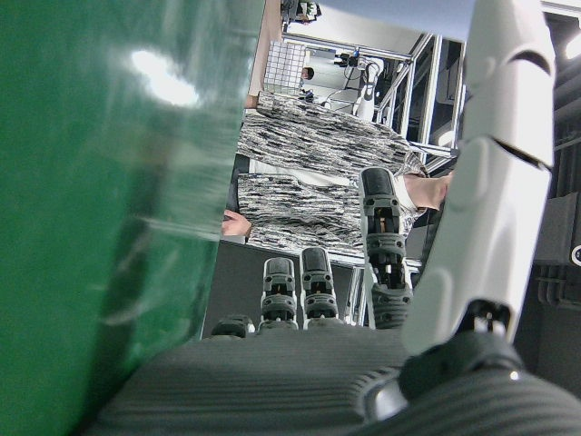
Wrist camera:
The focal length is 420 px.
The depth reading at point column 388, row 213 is 7.7 inches.
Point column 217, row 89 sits 6.2 inches from the camera.
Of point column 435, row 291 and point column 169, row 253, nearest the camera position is point column 435, row 291.
